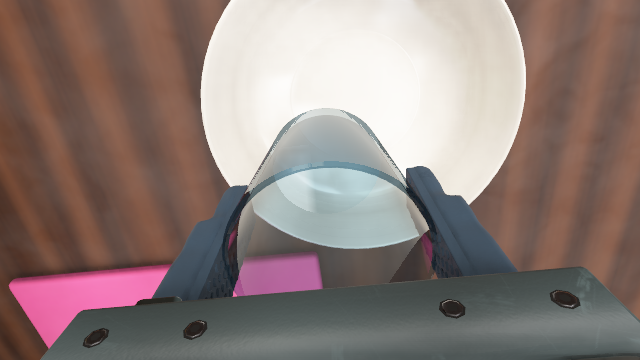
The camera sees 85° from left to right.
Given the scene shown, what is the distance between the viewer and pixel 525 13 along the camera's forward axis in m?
0.22

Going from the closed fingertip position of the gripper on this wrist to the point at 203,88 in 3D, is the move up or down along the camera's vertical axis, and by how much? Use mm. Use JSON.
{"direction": "up", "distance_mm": 57}

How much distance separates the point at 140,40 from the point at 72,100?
7.0 cm

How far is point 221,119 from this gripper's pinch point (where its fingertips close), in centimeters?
9.0

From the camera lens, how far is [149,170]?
0.901ft

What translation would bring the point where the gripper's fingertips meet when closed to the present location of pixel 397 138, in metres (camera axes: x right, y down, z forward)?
(0.052, -0.037, 0.090)

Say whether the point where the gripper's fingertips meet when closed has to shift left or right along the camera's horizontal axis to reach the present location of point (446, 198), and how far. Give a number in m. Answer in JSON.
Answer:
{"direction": "right", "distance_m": 0.042}

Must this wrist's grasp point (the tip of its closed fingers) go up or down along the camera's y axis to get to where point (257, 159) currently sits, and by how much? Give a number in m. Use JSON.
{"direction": "up", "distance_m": 0.021}

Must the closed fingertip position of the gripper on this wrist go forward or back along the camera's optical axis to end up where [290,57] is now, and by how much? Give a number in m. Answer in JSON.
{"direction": "forward", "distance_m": 0.064}

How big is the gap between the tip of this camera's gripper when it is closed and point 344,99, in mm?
101

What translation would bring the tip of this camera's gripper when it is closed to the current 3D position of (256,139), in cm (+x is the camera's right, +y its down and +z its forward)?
(-4.7, -3.5, 7.8)

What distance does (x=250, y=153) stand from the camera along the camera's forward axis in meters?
0.24

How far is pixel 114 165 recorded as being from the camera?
27.3cm

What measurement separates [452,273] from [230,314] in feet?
0.21

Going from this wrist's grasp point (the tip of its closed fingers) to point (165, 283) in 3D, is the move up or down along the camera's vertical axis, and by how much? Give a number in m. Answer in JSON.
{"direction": "down", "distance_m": 0.024}

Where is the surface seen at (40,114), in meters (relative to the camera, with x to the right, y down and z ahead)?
(-0.203, -0.048, 0.256)

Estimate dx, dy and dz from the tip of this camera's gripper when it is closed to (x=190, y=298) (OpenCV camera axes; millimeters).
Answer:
(-40, 26, -66)

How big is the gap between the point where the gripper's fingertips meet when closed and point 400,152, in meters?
0.11

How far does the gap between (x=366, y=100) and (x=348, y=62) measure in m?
0.03

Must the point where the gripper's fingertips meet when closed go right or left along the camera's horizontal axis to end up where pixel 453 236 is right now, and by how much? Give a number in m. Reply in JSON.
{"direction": "right", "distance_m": 0.037}
